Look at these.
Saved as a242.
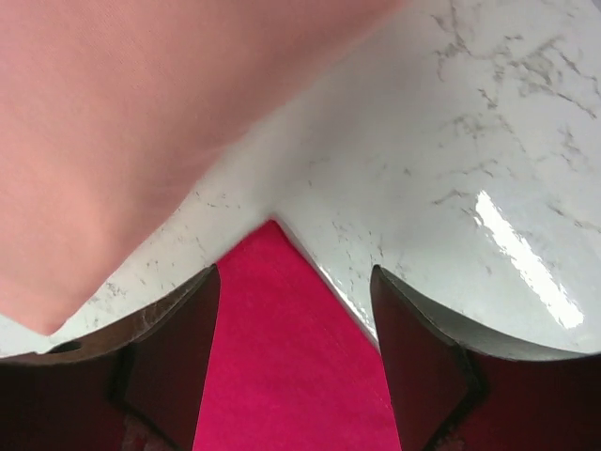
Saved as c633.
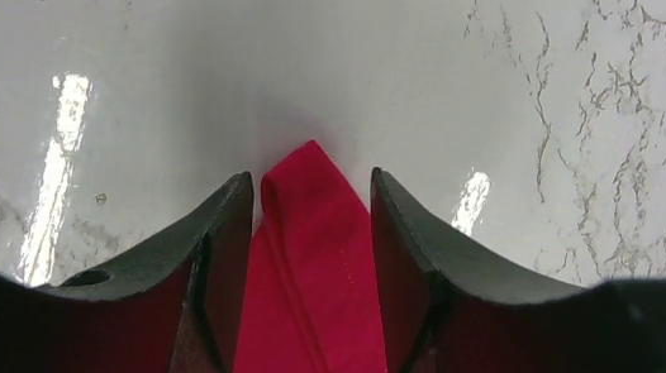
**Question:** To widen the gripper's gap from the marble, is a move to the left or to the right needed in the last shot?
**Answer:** left

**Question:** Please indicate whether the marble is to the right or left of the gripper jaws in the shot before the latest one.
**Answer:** right

